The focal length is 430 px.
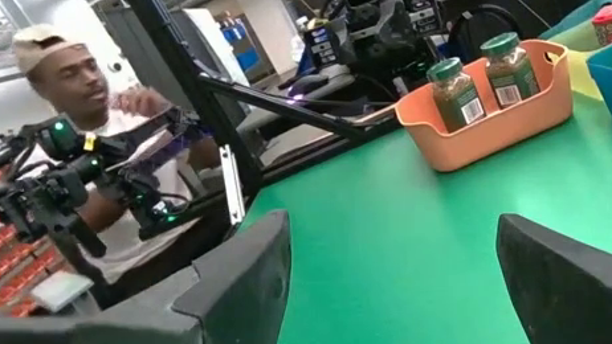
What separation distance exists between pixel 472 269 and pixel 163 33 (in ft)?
2.129

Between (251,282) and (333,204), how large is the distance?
52.9 centimetres

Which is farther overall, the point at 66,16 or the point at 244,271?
the point at 66,16

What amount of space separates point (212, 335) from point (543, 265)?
0.061 m

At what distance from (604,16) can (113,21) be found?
4.740 meters

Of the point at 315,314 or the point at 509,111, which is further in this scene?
the point at 509,111

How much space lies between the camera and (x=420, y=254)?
0.404m

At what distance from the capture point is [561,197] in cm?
36.8

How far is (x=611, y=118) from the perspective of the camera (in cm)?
43.0

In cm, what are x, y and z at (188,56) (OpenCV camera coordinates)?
(-20.4, -20.5, 78.5)

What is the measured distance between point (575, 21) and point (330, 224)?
46.2 centimetres

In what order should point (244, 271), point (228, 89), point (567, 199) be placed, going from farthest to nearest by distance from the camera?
1. point (228, 89)
2. point (567, 199)
3. point (244, 271)

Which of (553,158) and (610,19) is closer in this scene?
(553,158)

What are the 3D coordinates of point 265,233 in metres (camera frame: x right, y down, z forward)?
(-0.008, 0.013, 0.096)

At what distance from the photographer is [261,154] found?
994 mm

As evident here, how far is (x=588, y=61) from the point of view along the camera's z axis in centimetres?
42.6

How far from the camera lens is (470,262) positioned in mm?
358

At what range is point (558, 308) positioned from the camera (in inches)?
2.97

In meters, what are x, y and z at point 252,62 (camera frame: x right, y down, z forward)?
(-0.579, -1.210, 4.846)

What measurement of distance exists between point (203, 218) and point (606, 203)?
0.747 meters

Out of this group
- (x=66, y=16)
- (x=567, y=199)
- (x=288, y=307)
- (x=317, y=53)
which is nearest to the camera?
(x=567, y=199)

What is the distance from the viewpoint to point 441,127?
1.989 ft

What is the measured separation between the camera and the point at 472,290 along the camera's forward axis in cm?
33.0
